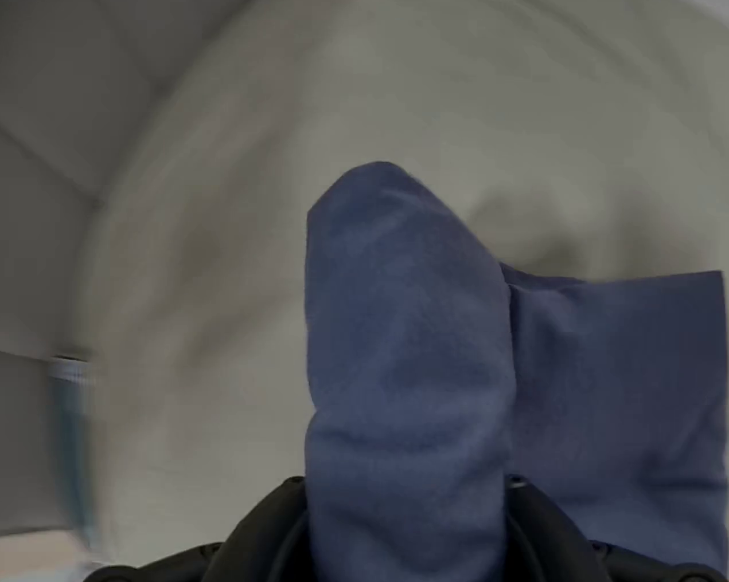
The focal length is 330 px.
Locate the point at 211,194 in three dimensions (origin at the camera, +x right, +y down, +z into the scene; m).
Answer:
(-0.115, -0.074, 0.224)

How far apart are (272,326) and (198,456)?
0.092m

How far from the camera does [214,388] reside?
17.2 cm

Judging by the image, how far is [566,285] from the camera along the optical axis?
0.469 feet

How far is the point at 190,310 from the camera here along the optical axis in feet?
0.635

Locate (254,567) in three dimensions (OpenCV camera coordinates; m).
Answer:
(-0.026, 0.057, 0.049)

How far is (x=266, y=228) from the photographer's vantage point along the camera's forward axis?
19.7 cm

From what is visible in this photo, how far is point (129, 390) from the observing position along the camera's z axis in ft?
0.622

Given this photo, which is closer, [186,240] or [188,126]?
[186,240]

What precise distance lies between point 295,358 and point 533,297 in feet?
0.402

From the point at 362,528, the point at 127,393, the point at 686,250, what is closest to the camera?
the point at 362,528

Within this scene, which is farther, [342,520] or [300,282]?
[300,282]

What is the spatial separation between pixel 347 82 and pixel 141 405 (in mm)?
281

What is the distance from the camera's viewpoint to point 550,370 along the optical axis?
5.24 inches

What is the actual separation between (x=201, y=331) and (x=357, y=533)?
0.524 feet

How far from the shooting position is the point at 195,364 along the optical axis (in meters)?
0.180

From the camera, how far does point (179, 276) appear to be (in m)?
0.206

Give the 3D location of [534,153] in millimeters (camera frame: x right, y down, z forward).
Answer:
(101, -88, 173)

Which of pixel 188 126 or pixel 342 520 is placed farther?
pixel 188 126

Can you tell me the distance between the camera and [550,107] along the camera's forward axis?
0.184m

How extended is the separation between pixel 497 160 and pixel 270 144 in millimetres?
159

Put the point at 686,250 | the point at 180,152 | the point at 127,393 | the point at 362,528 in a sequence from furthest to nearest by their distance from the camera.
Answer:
the point at 180,152
the point at 127,393
the point at 686,250
the point at 362,528

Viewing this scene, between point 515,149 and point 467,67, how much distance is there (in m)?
0.099
